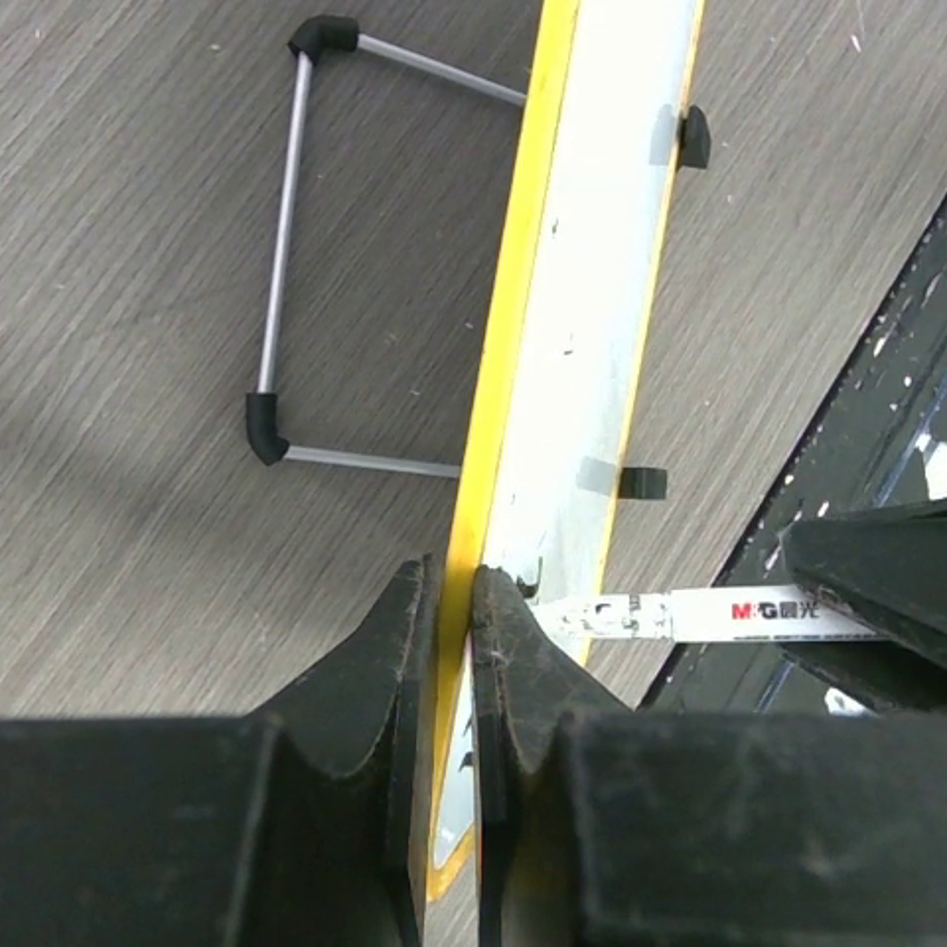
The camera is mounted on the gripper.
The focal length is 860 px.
Measured only along the gripper's pointing direction, how far away from the fingertips is the thin grey rod seen at (413, 60) (cm)? Answer: Around 23.8 cm
Measured only along the gripper's pointing direction, how far away from the fingertips is the board seen at (535, 314) (cm)? Answer: Around 3.9 cm
Which way should the end effector shift to line up with the board seen at (535, 314), left or right? Answer: Right
Should you shift left or right to be lined up with the thin grey rod seen at (413, 60)? Answer: Left
